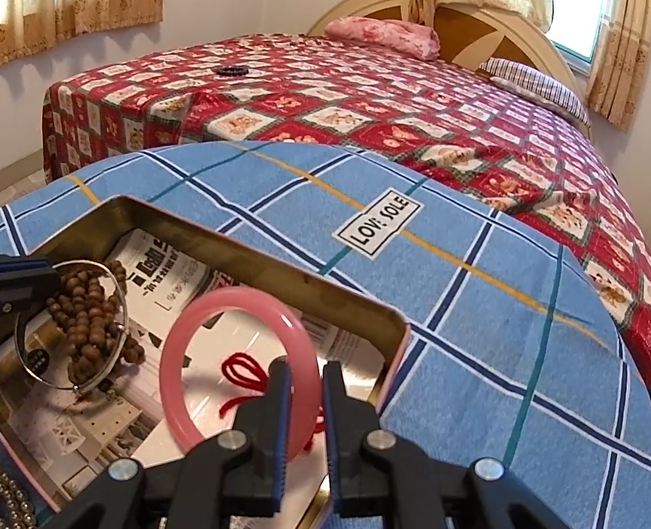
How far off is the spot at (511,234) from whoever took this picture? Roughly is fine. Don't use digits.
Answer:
Twenty-nine centimetres
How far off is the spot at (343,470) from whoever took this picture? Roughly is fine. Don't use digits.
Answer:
Seven centimetres
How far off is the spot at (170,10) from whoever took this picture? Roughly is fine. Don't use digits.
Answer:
One hundred sixty-two centimetres
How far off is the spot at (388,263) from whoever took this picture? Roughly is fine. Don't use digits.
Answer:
Twenty-five centimetres
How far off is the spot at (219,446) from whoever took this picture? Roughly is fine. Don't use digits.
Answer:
Seven centimetres
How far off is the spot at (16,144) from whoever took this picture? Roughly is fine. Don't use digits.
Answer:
One hundred twenty-four centimetres
